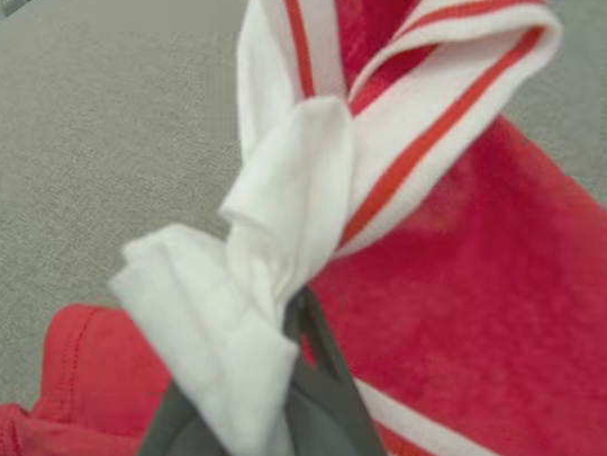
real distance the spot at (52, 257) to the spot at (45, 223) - 2.8 cm
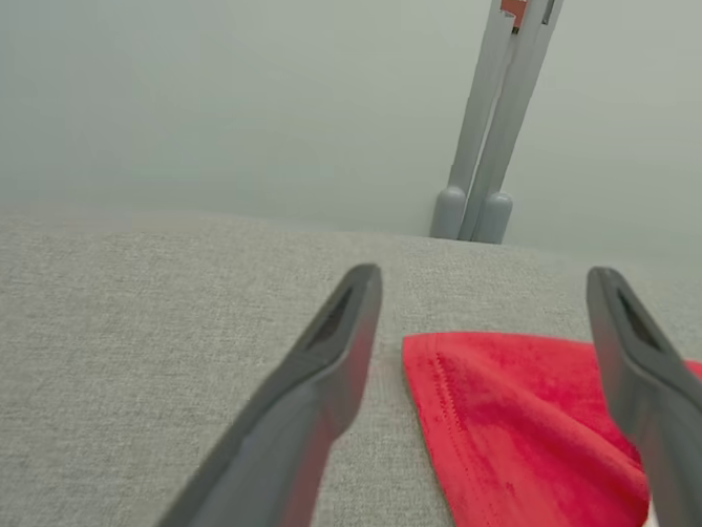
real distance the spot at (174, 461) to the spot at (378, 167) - 49.9 cm
